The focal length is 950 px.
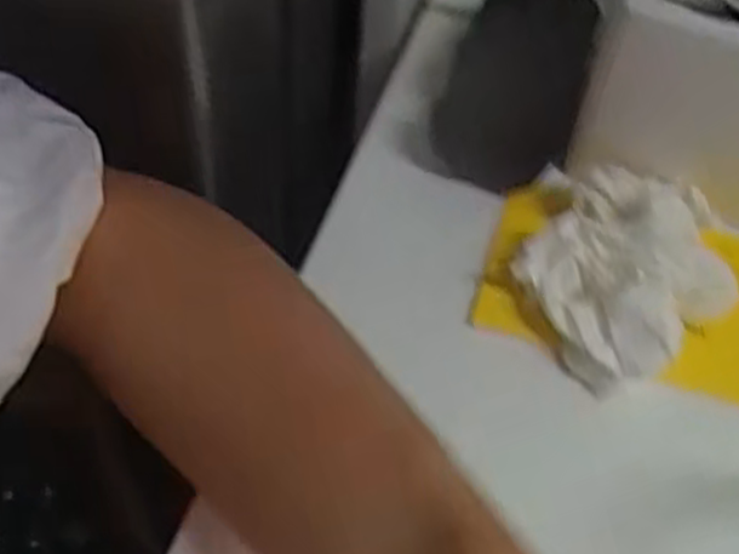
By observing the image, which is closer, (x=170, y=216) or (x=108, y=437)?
(x=170, y=216)

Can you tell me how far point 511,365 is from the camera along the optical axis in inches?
13.45

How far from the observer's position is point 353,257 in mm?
351

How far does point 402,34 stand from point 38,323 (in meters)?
0.24

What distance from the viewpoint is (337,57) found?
411 millimetres

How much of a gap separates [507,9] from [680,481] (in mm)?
205

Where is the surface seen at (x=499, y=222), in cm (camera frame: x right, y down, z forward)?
(5.0, -2.1, 36.3)

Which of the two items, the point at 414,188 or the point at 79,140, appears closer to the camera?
the point at 79,140

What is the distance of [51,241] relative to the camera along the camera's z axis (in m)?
0.28

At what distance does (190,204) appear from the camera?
1.019 feet

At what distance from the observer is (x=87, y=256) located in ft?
0.93

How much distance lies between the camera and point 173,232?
0.30 m

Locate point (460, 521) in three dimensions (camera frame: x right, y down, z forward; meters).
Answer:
(0.018, 0.048, 0.186)

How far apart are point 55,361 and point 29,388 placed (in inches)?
1.00

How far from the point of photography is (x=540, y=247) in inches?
13.20

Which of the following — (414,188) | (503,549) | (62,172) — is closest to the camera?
(503,549)

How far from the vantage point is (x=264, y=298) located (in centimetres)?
26.1

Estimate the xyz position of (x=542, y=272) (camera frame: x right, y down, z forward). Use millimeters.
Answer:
(60, -2, 331)

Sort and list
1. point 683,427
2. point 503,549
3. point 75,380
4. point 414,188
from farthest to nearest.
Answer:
point 75,380, point 414,188, point 683,427, point 503,549

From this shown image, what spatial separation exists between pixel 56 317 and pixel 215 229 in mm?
56

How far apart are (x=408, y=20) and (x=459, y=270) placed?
147 millimetres

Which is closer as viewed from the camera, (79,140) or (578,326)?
(79,140)
